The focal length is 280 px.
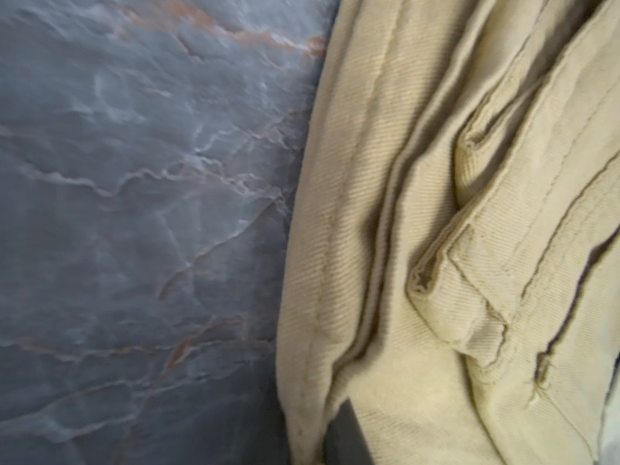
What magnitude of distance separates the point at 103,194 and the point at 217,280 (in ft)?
0.120

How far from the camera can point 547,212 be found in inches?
5.29

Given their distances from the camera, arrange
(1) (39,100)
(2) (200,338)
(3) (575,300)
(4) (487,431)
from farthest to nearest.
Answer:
(3) (575,300) > (4) (487,431) > (2) (200,338) > (1) (39,100)

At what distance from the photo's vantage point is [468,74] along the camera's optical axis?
0.103 m

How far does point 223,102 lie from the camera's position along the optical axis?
0.081 m

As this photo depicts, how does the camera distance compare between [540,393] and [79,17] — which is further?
[540,393]

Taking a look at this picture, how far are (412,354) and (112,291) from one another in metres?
0.097

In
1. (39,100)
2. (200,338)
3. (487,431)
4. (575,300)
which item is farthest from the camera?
(575,300)

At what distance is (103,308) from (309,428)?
0.196ft

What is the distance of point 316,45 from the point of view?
0.311 feet

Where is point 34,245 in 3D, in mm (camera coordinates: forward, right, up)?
(60, -63, -3)

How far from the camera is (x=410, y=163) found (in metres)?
0.094

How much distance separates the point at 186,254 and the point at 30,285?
0.113ft

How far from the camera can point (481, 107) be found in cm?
10.2

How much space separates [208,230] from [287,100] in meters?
0.047

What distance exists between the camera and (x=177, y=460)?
0.080 meters

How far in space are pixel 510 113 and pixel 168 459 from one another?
15.9 cm

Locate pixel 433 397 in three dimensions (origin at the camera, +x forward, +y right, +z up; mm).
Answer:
(109, 47, -59)

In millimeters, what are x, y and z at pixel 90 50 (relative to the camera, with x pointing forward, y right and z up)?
(63, -53, 41)

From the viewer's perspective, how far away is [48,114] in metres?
0.060

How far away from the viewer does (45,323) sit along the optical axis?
2.42 inches

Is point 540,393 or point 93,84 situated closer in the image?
point 93,84

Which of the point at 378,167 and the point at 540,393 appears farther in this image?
the point at 540,393
